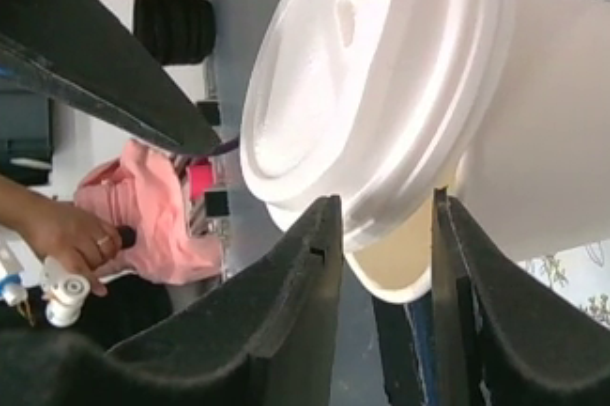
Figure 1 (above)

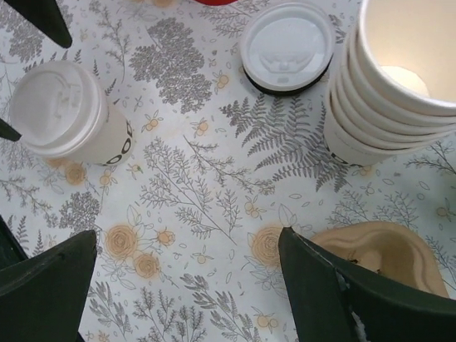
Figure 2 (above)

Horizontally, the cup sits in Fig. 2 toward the left.
